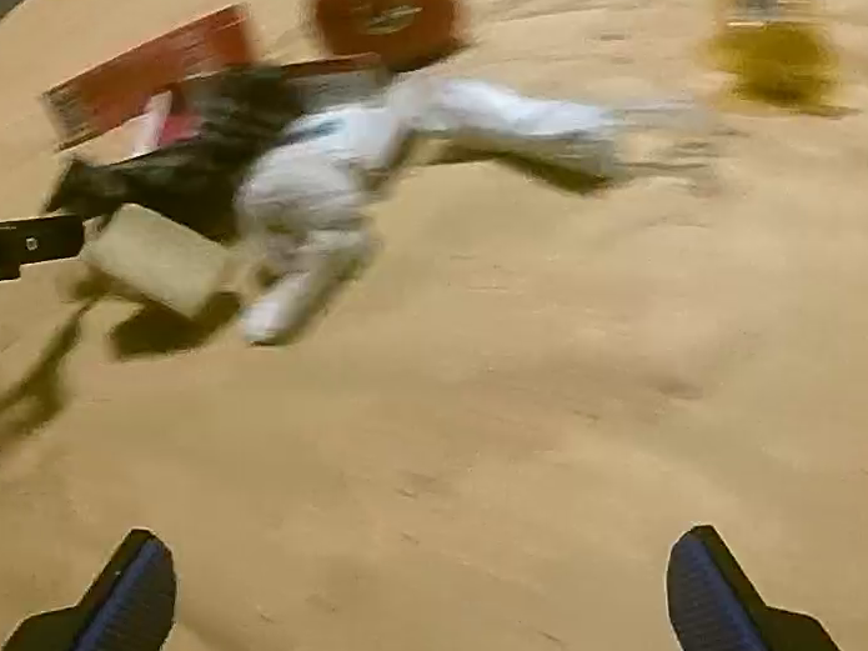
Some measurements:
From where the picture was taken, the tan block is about 28 centimeters away.
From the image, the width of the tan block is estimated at 3 centimeters.
